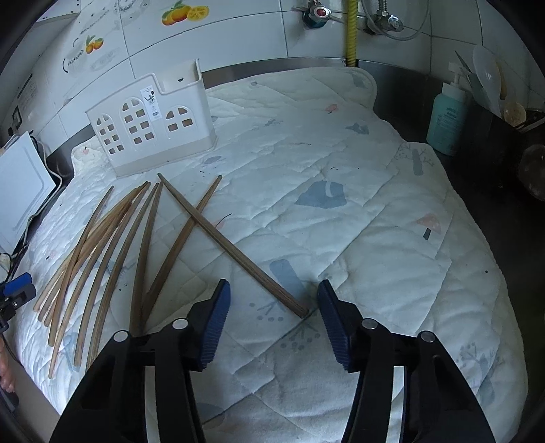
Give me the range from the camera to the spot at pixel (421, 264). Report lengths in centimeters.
Approximately 12.3 centimeters.
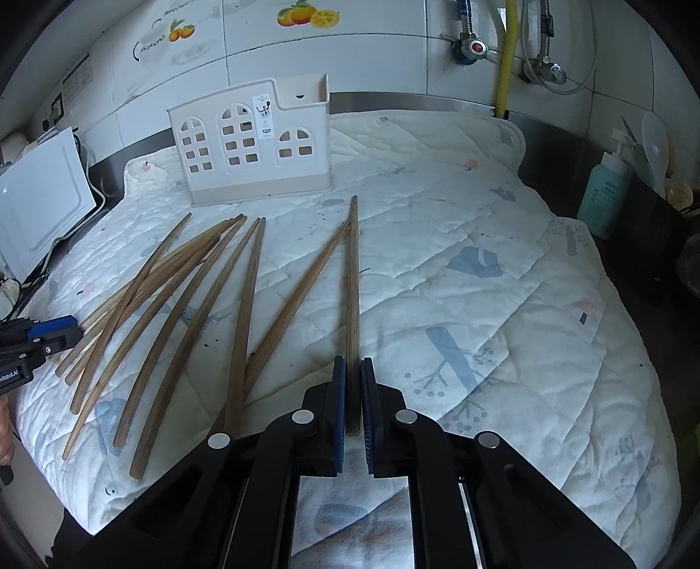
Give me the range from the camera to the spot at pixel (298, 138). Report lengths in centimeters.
Approximately 25.0 centimeters.
